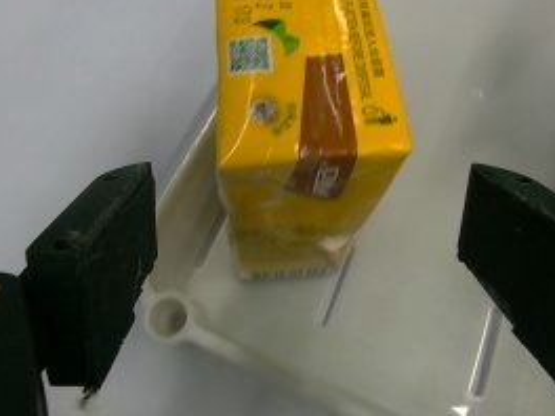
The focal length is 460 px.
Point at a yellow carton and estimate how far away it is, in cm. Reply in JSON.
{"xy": [301, 110], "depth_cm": 10.2}
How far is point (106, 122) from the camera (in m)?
0.225
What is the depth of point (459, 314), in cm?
18.7
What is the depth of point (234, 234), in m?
0.136
